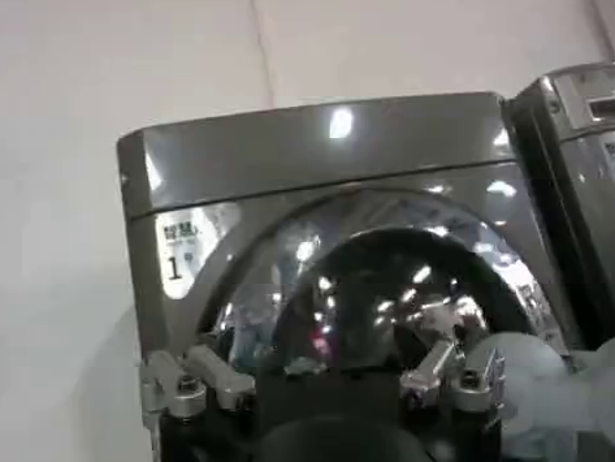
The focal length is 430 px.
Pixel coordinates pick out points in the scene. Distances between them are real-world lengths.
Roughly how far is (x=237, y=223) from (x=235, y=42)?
1.08 meters

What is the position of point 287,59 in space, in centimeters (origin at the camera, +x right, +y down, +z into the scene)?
(-6.8, -59.3, 147.9)

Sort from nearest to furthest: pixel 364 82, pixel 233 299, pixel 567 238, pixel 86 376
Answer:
pixel 233 299 < pixel 567 238 < pixel 86 376 < pixel 364 82

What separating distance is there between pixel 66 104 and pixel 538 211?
1.28 metres

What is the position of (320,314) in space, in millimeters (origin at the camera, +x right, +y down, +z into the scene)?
(17, 110, 571)

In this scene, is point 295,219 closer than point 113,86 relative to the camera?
Yes

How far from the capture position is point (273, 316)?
540mm

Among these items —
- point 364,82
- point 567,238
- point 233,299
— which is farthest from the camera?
point 364,82

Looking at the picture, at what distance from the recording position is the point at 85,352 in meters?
1.09

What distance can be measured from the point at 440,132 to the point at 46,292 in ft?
3.43

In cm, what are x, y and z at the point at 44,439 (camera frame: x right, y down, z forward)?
(-64.0, 50.7, 101.7)

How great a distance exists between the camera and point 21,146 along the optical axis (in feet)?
3.92

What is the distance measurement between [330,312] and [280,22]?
126.7cm

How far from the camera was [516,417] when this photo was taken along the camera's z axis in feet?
1.25

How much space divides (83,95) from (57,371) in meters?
0.80

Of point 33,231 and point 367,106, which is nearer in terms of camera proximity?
point 367,106

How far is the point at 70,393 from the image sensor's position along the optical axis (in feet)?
3.47

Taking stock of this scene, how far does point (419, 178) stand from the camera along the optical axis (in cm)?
66.6

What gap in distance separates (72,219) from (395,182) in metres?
0.95

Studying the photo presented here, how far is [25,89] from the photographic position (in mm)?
1242

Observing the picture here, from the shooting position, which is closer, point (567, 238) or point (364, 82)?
point (567, 238)

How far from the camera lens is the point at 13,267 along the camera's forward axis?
43.53 inches

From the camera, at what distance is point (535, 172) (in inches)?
31.33
